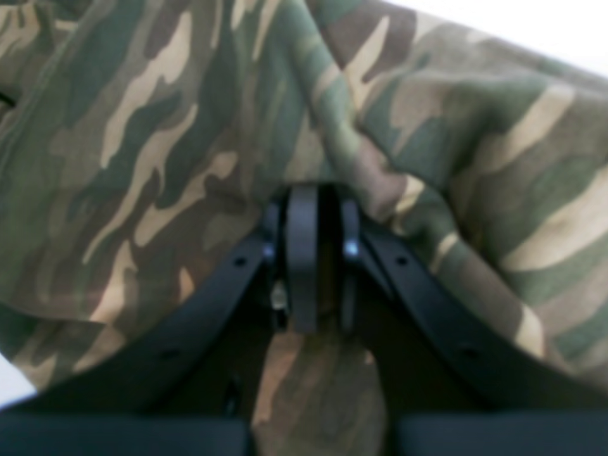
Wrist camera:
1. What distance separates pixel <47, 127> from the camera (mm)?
133mm
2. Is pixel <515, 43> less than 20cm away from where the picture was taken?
yes
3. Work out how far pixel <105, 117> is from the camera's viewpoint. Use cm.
13.2cm
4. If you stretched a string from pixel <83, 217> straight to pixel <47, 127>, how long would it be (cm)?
3.5cm
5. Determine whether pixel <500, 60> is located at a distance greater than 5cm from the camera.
yes
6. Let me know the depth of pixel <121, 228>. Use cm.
13.3cm
